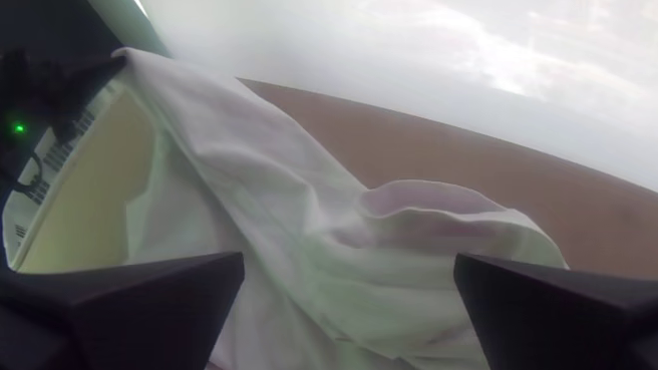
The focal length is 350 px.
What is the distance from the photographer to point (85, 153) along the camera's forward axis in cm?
59.5

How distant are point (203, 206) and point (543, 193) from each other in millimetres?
353

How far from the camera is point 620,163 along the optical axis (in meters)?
0.456

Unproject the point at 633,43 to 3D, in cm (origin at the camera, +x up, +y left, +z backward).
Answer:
(18.2, -39.3, -28.7)

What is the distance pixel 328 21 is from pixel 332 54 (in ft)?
0.298

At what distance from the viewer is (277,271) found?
0.293 metres

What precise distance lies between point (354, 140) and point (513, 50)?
29.9 centimetres

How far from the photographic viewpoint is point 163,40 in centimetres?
108.2

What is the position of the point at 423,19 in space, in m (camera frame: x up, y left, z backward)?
(0.265, -0.149, -0.492)

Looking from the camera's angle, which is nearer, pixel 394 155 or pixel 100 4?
pixel 394 155

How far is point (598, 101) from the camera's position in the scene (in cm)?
40.2

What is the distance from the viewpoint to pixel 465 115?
625 mm

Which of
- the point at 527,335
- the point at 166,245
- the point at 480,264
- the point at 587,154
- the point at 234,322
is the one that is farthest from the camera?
the point at 587,154

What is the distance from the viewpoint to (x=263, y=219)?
1.047 ft

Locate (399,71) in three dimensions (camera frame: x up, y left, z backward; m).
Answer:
(0.220, -0.135, -0.633)

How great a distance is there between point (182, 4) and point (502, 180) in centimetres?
92.7

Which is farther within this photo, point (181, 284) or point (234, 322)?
point (234, 322)

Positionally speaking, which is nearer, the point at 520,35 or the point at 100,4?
the point at 520,35

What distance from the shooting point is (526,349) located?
6.4 centimetres

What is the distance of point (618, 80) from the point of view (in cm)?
34.8

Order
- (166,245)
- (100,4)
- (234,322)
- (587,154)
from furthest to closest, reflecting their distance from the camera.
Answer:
(100,4), (587,154), (166,245), (234,322)

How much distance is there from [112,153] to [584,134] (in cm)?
84.4

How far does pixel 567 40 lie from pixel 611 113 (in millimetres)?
150
